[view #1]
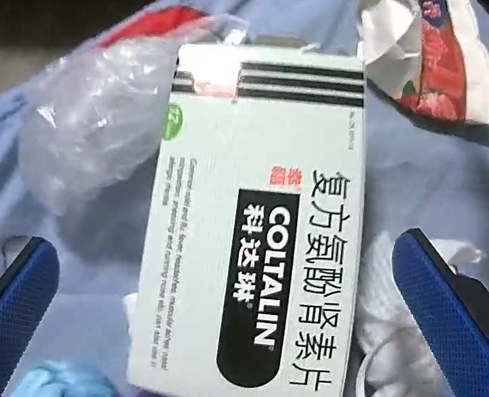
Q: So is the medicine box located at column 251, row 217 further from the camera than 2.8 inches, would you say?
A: Yes.
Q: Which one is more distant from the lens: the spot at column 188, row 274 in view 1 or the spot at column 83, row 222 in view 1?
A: The spot at column 83, row 222 in view 1 is the farther one.
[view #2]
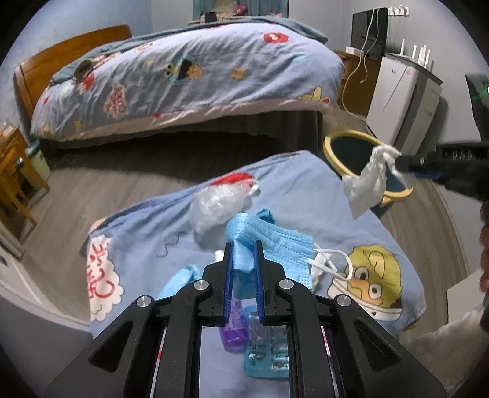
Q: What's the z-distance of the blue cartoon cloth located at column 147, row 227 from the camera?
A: 11.0 inches from the camera.
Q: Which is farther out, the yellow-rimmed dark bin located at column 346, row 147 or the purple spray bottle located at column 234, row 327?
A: I think the yellow-rimmed dark bin.
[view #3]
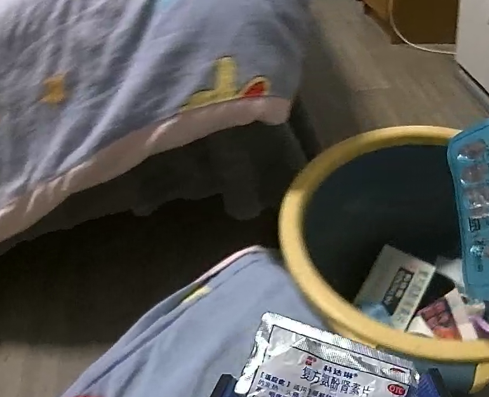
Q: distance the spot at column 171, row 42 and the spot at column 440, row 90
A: I'd say 34.7 inches.
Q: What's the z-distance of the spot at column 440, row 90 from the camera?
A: It's roughly 37.8 inches from the lens.
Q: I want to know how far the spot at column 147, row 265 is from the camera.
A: Looks like 26.8 inches.
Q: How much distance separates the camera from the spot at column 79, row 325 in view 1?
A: The spot at column 79, row 325 in view 1 sits about 6.9 inches away.
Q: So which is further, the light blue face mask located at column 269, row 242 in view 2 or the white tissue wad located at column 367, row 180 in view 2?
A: The white tissue wad, I'd say.
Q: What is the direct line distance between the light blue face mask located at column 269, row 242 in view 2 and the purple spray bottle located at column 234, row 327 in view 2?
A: 5.1 inches or so.
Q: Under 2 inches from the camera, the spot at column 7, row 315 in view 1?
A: No.
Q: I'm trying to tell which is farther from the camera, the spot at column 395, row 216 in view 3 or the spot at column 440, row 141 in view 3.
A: It's the spot at column 395, row 216 in view 3.
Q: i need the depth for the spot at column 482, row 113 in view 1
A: Estimated at 7.5 inches.
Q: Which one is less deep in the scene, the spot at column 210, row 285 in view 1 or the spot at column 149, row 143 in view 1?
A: the spot at column 210, row 285 in view 1
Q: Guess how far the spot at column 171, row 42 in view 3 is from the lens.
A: It's about 12.8 inches away.
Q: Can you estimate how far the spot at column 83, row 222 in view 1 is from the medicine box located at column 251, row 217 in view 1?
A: Best guess: 3.7 inches.
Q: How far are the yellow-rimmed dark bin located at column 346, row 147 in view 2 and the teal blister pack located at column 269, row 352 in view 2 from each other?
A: Somewhere around 20.8 inches.
